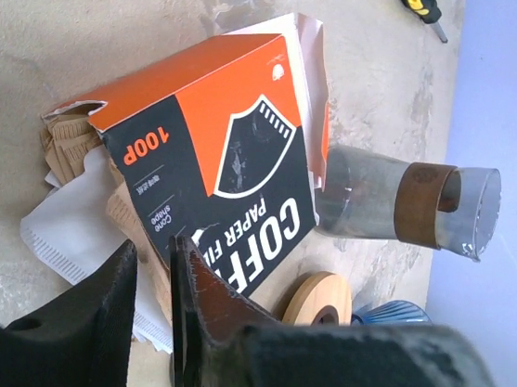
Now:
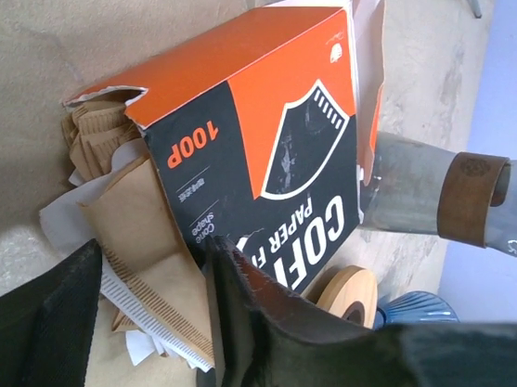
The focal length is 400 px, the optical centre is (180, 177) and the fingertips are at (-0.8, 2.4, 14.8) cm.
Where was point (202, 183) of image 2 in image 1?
[158, 179]
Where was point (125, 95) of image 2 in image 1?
[90, 108]
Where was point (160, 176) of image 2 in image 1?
[118, 172]
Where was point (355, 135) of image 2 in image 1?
[303, 144]
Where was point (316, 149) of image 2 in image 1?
[266, 155]
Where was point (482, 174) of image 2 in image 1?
[430, 181]
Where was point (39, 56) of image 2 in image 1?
[20, 77]
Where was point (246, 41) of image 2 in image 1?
[195, 62]
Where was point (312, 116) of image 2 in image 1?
[259, 126]
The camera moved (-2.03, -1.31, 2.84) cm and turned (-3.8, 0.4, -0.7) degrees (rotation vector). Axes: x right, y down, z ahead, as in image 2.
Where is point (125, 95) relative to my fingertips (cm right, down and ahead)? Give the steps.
Match in image 1: (90, 108)
Lens distortion: small
Without the rotation = (90, 108) rotated by (3.8, -0.4, 0.7) degrees = (87, 79)
Disparity in x = 87 − 125 = -38 px
Pixels from centre = 87 − 180 = -93 px
Depth = (focal length × move right − pixels from centre × move ahead) / disparity = (400 × (-2.03) − (-93) × 2.84) / (-38) = (-812 − (-264.12)) / (-38) = -547.88 / (-38) = 14.4 cm
Right of the camera = (x − centre x) × depth / focal length = (125 − 180) × 14.4 / 400 = -2.0 cm
Down from the camera = (y − centre y) × depth / focal length = (95 − 177) × 14.4 / 400 = -3.0 cm
From the fingertips = (right, down, depth) − fingertips = (-2.0, -3.0, 14.4) − (-0.8, 2.4, 14.8) = (-1.2, -5.4, -0.4) cm
Would closing now pinch that exact spot? no
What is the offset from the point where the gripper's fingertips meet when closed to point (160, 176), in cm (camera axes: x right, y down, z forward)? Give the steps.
Match in image 1: (118, 172)
Lens distortion: small
Without the rotation = (118, 172) rotated by (3.8, -0.4, 0.7) degrees = (115, 145)
Disparity in x = 115 − 160 = -45 px
Pixels from centre = 115 − 180 = -65 px
Depth = (focal length × move right − pixels from centre × move ahead) / disparity = (400 × (-2.03) − (-65) × 2.84) / (-45) = (-812 − (-184.6)) / (-45) = -627.4 / (-45) = 13.9 cm
Right of the camera = (x − centre x) × depth / focal length = (160 − 180) × 13.9 / 400 = -0.7 cm
Down from the camera = (y − centre y) × depth / focal length = (176 − 177) × 13.9 / 400 = 0.0 cm
From the fingertips = (right, down, depth) − fingertips = (-0.7, 0.0, 13.9) − (-0.8, 2.4, 14.8) = (0.1, -2.4, -0.9) cm
Would closing now pinch that exact spot? no
